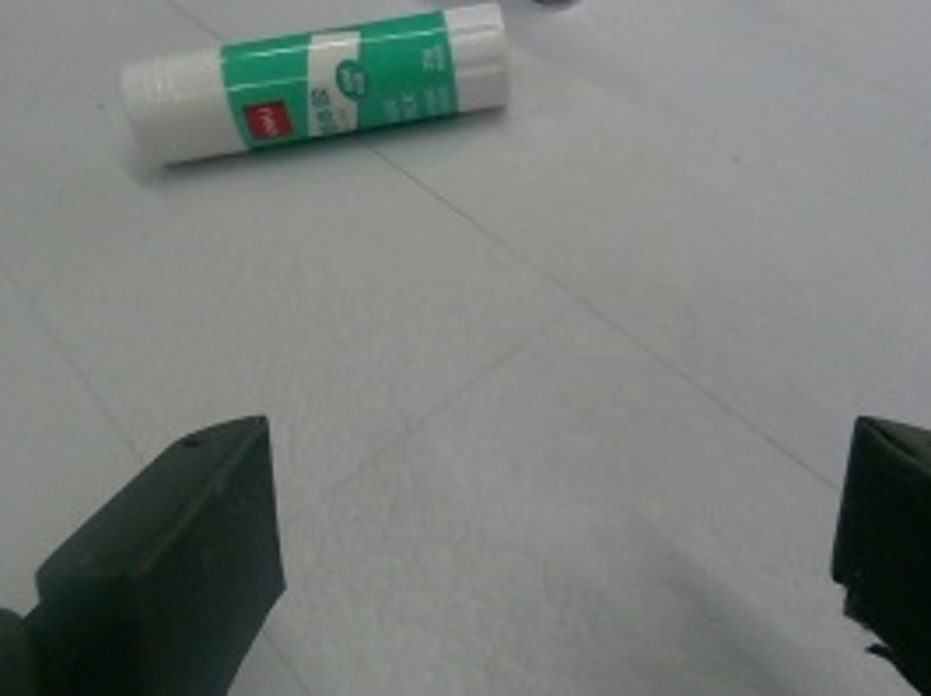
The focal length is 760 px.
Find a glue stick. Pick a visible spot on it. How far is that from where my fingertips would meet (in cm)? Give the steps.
Where the fingertips would meet: at (548, 463), depth ≈ 11.2 cm
Glue stick: at (257, 96), depth ≈ 18.8 cm
Ahead = object depth − fingertip depth = 18.8 − 11.2 = 7.6 cm
Right of the fingertips ≈ -6.6 cm
Down from the fingertips ≈ -8.7 cm
Total distance = √(ahead² + right² + down²) = √(7.6² + (-6.6)² + (-8.7)²) = 13.3 cm
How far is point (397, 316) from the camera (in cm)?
17.0
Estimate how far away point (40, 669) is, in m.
0.061
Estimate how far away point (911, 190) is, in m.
0.180
